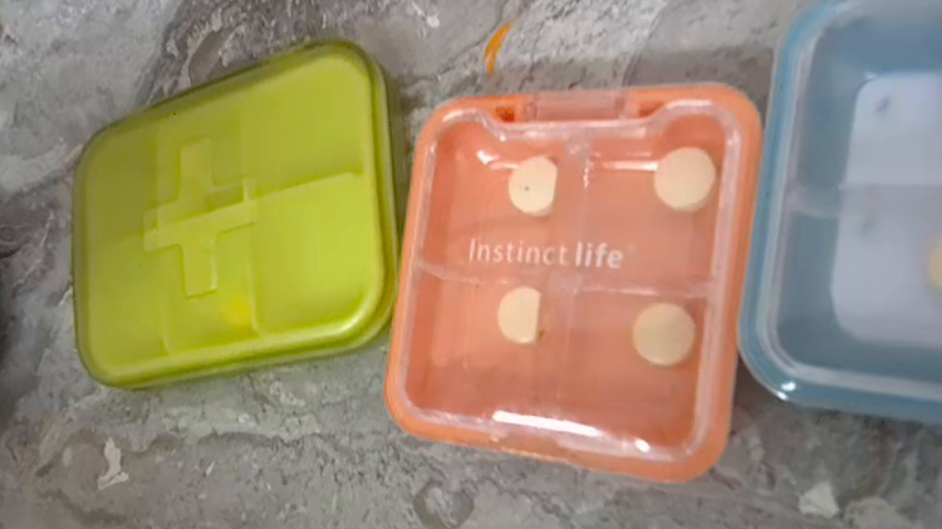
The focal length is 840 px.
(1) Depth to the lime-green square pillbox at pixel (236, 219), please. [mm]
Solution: around 207 millimetres
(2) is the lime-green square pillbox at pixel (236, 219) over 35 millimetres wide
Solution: yes
